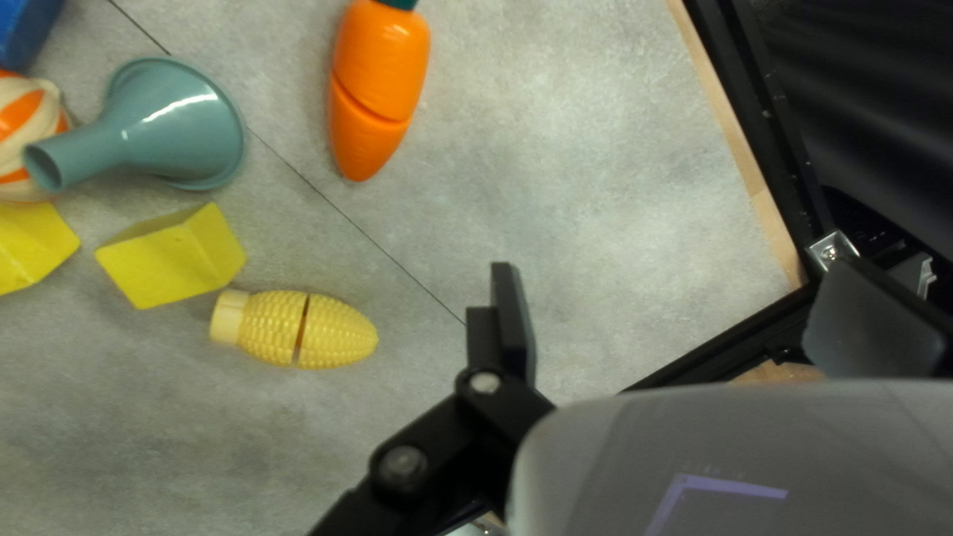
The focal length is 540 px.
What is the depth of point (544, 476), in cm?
7.2
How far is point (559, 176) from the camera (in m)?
0.256
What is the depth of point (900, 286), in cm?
12.8
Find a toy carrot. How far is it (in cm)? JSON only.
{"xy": [378, 80], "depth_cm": 18.9}
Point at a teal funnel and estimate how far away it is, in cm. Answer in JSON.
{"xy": [178, 130], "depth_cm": 19.9}
